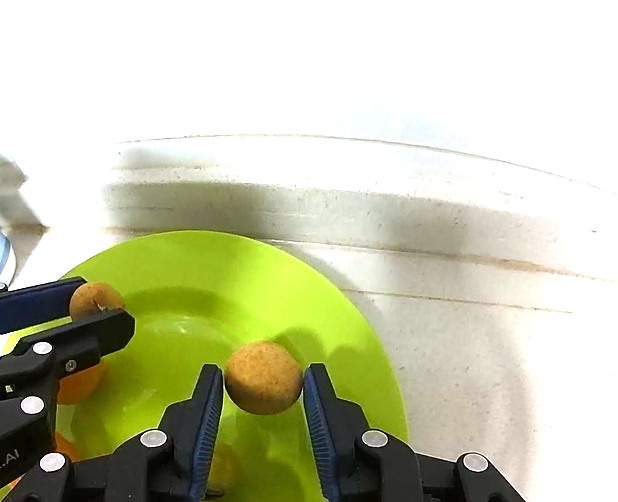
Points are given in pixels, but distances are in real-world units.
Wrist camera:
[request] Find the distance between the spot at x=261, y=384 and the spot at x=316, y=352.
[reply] 4.1 centimeters.
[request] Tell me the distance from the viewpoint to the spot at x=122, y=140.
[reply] 17.0 centimeters.
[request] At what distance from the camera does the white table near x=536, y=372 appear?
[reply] 15.0 centimeters.
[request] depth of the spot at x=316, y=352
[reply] 14.6 centimeters.
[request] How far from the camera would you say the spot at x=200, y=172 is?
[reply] 17.6 centimeters.
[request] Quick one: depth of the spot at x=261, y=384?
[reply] 10.9 centimeters.
